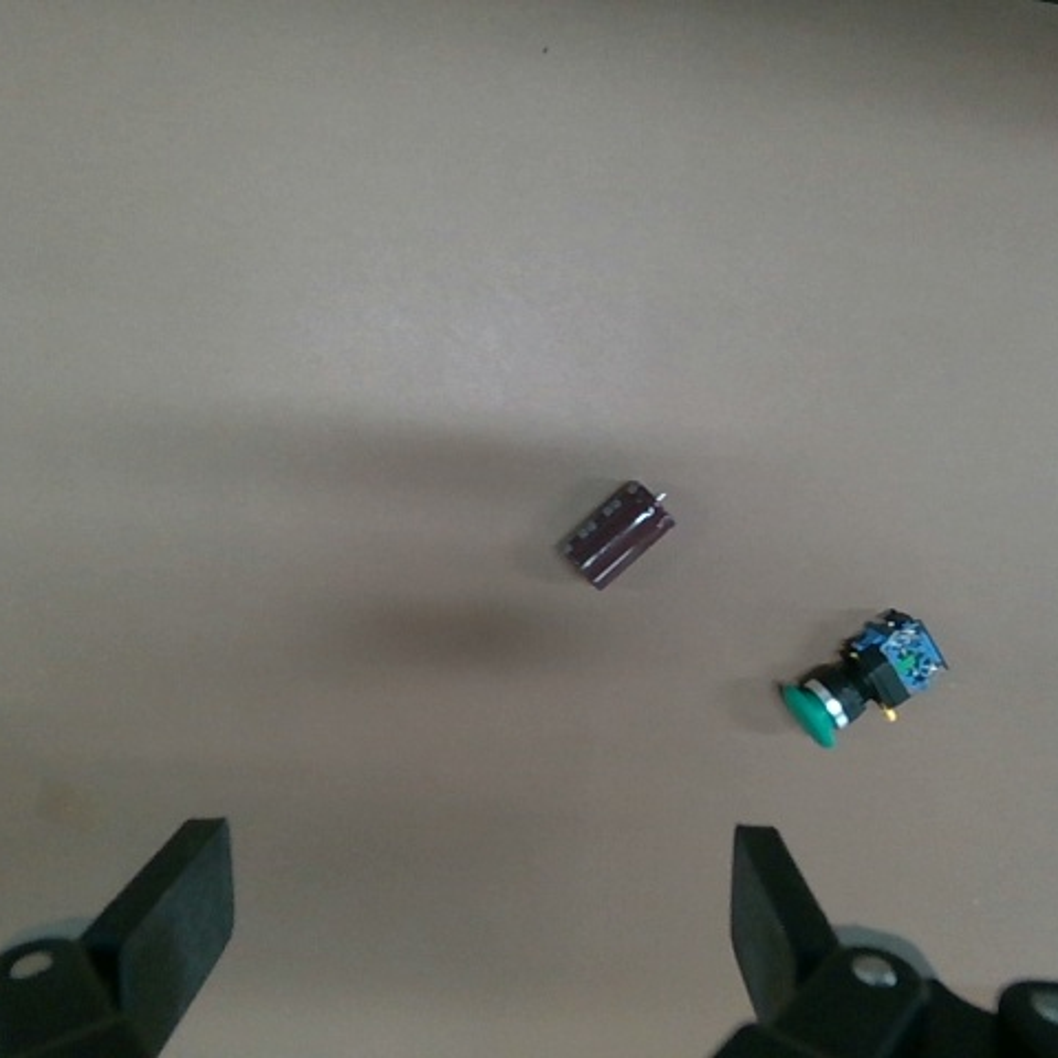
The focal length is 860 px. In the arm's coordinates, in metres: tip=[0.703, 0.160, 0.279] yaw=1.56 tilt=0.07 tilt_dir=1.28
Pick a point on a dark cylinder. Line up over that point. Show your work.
Dark cylinder: at (618, 534)
Spot straight below the gripper: (483, 575)
Offset right in the image ≈ 0.066 m
Offset up in the image ≈ 0.024 m
Image right, in the arm's axes = (cos(yaw), sin(yaw)) = (cos(1.56), sin(1.56)) = (0.011, 1.000)
Image up, in the arm's axes = (-sin(yaw), cos(yaw)) = (-1.000, 0.011)
Move = offset right × image right + offset up × image up = 0.066 × (0.011, 1.000) + 0.024 × (-1.000, 0.011) = (-0.023, 0.066) m
New position = tip + move = (0.703, 0.160) + (-0.023, 0.066) = (0.680, 0.226) m
Length of the move = √((-0.023)² + 0.066²) = 0.070 m
Lined up to begin with (within 0.02 m)? 0.070 ≥ 0.02, so no
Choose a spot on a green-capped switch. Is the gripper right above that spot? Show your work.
Green-capped switch: at (865, 682)
Spot straight below the gripper: (483, 575)
Offset right in the image ≈ 0.197 m
Offset up in the image ≈ -0.058 m
Image right, in the arm's axes = (cos(yaw), sin(yaw)) = (cos(1.56), sin(1.56)) = (0.011, 1.000)
Image up, in the arm's axes = (-sin(yaw), cos(yaw)) = (-1.000, 0.011)
Move = offset right × image right + offset up × image up = 0.197 × (0.011, 1.000) + (-0.058) × (-1.000, 0.011) = (0.060, 0.196) m
New position = tip + move = (0.703, 0.160) + (0.060, 0.196) = (0.763, 0.356) m
Length of the move = √(0.060² + 0.196²) = 0.205 m
Lined up (within 0.02 m)? 0.205 ≥ 0.02, so no
